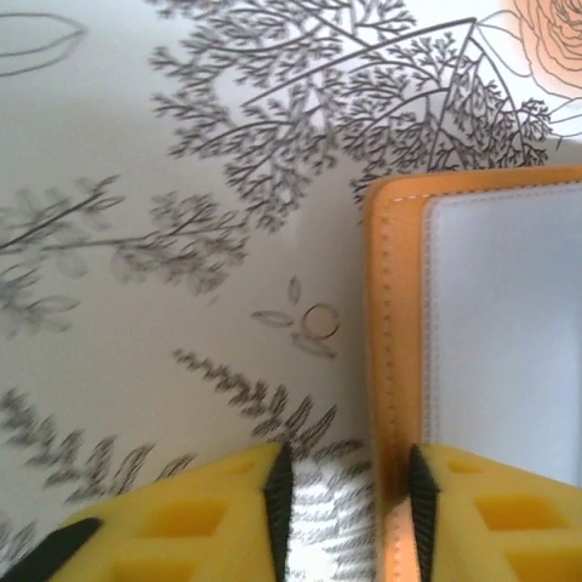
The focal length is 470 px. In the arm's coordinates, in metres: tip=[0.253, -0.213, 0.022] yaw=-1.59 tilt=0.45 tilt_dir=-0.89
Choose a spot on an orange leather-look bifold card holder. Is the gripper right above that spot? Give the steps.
Orange leather-look bifold card holder: at (488, 260)
Where the gripper would land: (337, 444)
Error right in the picture ≈ 0.028 m
Error up in the picture ≈ 0.040 m
Picture right, in the arm's axes = (cos(yaw), sin(yaw)) = (cos(-1.59), sin(-1.59)) = (-0.019, -1.000)
Picture up, in the arm's axes = (-sin(yaw), cos(yaw)) = (1.000, -0.019)
Move = error right × picture right + error up × picture up = 0.028 × (-0.019, -1.000) + 0.040 × (1.000, -0.019) = (0.039, -0.029) m
Goal = tip + move = (0.253, -0.213) + (0.039, -0.029) = (0.292, -0.242) m
Distance to move = √(0.039² + (-0.029)²) = 0.049 m
Lined up (within 0.02 m)? 0.049 ≥ 0.02, so no
